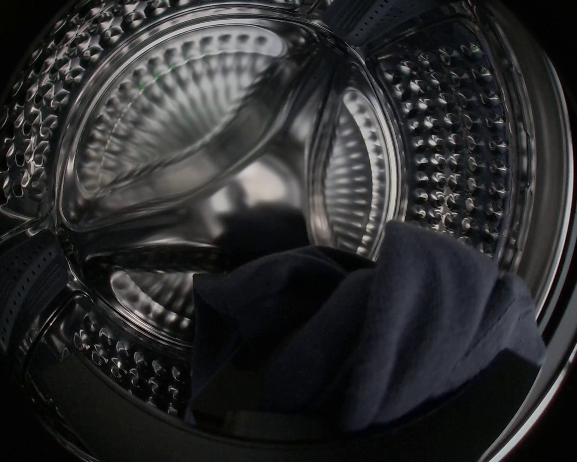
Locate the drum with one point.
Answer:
(181, 120)

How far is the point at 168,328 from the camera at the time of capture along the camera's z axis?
0.547 feet

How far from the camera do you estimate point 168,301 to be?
162mm
